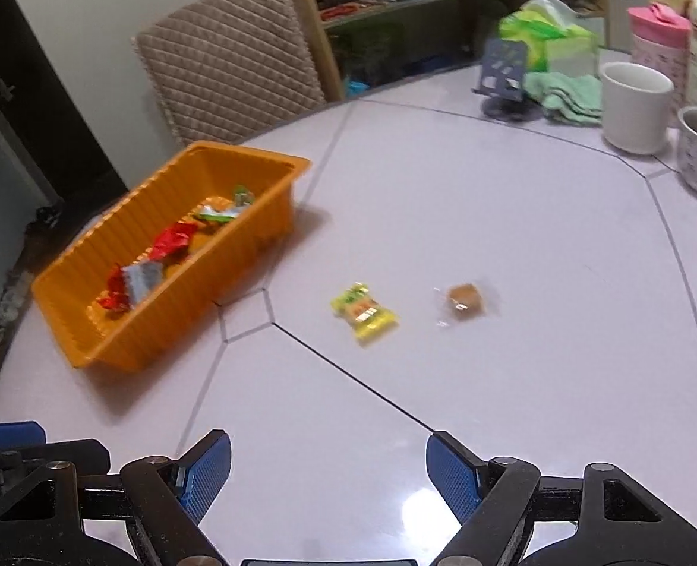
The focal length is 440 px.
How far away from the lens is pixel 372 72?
133.6cm

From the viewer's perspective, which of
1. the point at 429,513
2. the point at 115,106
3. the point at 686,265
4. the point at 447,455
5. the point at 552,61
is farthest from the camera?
the point at 115,106

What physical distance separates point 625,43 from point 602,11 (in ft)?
0.40

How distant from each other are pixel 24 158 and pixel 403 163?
10.346ft

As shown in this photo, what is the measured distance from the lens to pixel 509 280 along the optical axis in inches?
13.21

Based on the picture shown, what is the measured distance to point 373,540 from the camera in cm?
22.6

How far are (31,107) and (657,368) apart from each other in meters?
3.38

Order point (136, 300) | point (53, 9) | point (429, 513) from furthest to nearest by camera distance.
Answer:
1. point (53, 9)
2. point (136, 300)
3. point (429, 513)

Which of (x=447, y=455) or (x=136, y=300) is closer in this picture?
(x=447, y=455)

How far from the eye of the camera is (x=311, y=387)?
31.4cm

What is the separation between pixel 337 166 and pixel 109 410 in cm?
36.5

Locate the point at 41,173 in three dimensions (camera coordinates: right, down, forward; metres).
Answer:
(-2.215, -0.868, 2.606)

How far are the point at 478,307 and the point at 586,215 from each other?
0.15 metres

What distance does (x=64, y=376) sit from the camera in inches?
15.54

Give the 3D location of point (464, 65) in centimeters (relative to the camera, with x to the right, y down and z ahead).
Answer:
(19.7, -37.2, 66.9)

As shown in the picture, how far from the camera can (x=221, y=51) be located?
1042 millimetres

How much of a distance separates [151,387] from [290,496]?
0.564 feet

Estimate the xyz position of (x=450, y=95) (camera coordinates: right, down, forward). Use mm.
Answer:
(148, -273, 590)

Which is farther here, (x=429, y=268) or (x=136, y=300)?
(x=136, y=300)

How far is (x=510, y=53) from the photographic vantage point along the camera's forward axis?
0.46 meters

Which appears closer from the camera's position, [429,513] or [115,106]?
[429,513]

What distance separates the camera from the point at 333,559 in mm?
223

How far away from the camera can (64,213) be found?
2.64m
